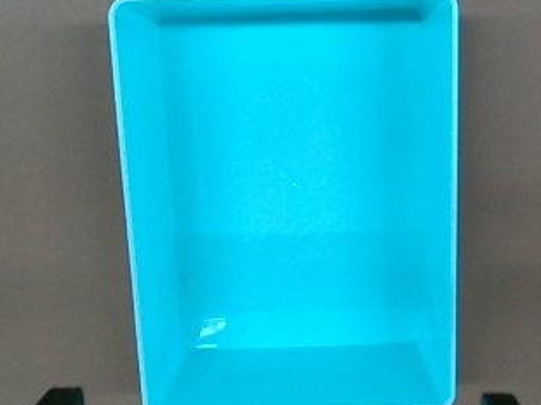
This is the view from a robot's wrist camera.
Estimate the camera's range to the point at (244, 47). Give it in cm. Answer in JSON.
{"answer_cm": 56.4}
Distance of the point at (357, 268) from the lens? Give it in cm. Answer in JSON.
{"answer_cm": 60.2}
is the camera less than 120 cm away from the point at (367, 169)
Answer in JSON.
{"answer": true}
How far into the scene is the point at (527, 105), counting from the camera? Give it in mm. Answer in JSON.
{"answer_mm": 557}
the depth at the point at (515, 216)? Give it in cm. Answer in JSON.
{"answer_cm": 58.0}
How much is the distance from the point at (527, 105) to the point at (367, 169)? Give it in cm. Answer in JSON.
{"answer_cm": 14.8}
